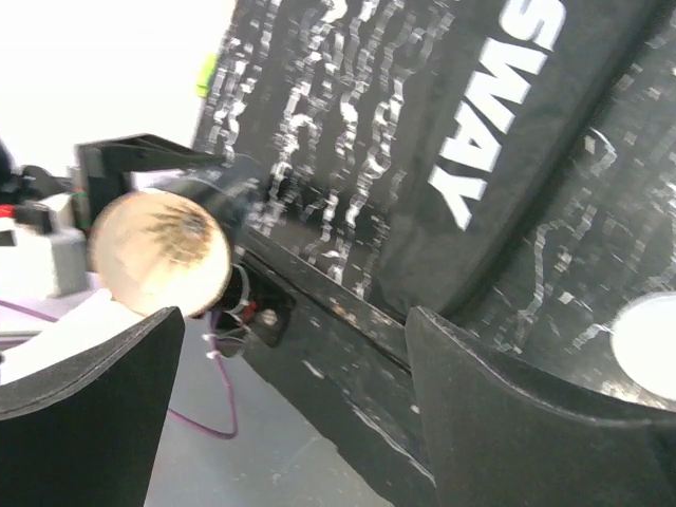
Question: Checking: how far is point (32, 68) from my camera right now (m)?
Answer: 0.599 m.

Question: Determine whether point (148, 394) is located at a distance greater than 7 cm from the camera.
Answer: Yes.

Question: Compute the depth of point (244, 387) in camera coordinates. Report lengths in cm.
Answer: 59.0 cm.

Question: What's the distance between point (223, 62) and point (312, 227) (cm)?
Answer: 34.0 cm.

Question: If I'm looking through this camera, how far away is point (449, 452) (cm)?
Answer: 11.1 cm.

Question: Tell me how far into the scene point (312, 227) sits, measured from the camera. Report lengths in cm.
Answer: 53.4 cm.

